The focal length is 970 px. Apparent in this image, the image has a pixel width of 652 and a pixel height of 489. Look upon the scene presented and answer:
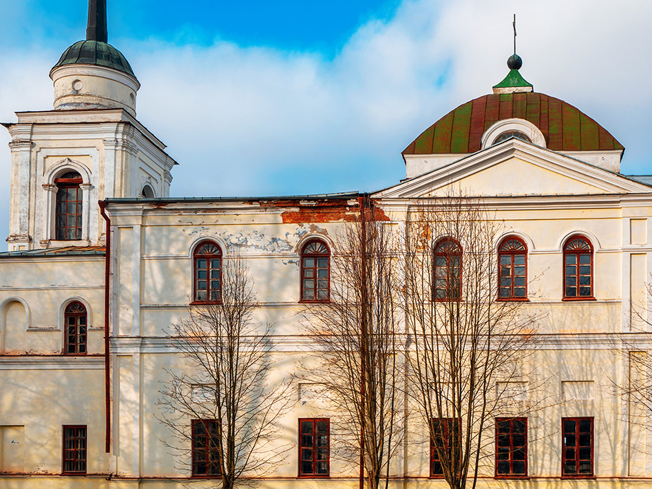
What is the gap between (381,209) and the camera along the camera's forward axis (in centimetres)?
2342

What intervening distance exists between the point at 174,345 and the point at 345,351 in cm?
425

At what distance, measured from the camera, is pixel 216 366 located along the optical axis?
23.0 meters

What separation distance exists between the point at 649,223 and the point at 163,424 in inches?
495

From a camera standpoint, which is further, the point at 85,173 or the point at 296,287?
the point at 85,173

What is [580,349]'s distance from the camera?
74.6 feet

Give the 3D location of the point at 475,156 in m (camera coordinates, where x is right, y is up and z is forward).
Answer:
(3.59, 2.11, 23.08)

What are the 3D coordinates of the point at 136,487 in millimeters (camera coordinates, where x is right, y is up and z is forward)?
(-4511, -5792, 23363)

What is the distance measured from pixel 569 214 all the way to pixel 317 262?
6179mm

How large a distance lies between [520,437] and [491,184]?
19.7ft

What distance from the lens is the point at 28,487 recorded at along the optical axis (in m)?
24.5

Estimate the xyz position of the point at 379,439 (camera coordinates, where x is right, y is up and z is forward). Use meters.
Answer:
(1.23, -4.44, 22.24)

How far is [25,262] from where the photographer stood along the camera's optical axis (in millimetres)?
25269

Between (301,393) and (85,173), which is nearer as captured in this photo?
(301,393)

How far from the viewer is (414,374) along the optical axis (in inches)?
894

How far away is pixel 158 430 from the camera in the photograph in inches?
932

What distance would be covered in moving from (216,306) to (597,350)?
914 centimetres

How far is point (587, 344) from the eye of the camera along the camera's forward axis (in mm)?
22710

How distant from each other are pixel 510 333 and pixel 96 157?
1431cm

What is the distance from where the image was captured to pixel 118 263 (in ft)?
79.5

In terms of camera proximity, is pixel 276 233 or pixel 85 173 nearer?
pixel 276 233
